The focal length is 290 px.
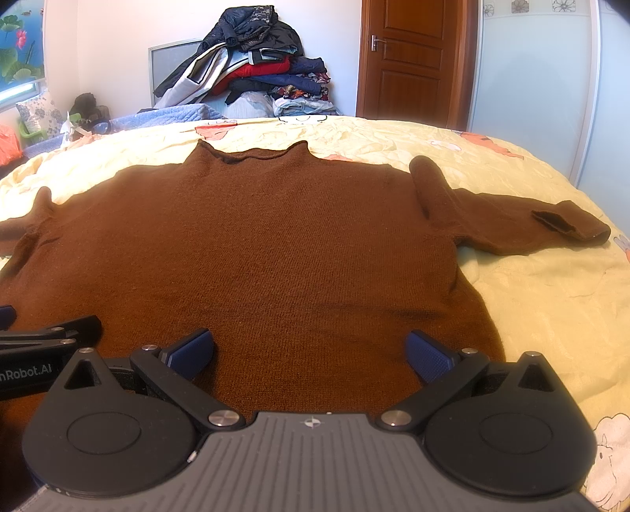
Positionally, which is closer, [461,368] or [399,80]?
[461,368]

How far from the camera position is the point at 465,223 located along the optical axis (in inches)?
8.00

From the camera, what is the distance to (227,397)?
117 millimetres

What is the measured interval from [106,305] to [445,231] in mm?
243

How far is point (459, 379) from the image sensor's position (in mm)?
69

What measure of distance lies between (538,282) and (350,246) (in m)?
0.155

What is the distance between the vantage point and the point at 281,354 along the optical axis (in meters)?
0.136

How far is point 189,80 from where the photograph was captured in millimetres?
1373

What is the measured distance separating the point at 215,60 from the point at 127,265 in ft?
6.065

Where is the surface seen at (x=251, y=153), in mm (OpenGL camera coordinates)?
(-83, 149, -376)

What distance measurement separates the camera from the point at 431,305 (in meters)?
0.161

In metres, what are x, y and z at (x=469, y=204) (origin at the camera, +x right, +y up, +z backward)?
(0.159, 0.059, -0.259)

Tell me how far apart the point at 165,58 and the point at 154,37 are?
0.862ft

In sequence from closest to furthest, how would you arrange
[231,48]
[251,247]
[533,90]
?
[251,247] < [533,90] < [231,48]

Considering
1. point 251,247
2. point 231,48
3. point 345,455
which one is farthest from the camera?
point 231,48

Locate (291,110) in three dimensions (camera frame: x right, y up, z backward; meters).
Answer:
(-0.138, 1.025, -1.787)

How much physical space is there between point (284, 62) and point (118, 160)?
164.2cm

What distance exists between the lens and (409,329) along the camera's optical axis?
149 millimetres

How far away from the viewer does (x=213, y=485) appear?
36 mm

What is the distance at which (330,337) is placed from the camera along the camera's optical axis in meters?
0.144

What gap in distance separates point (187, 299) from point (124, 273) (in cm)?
6.3

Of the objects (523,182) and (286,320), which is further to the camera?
(523,182)

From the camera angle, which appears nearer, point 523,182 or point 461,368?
point 461,368
